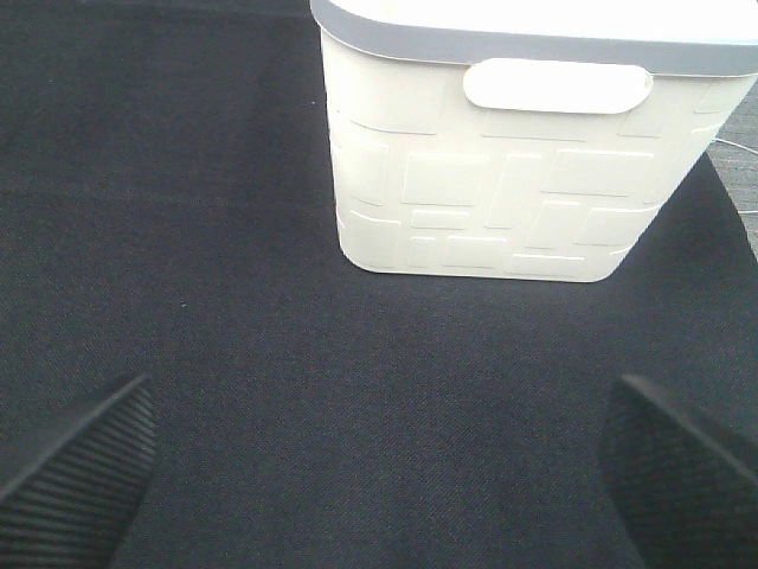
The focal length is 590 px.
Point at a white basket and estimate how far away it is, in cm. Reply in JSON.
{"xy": [509, 178], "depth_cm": 33.9}
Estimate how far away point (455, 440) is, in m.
0.346
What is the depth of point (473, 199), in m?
0.354
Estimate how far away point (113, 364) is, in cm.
36.4
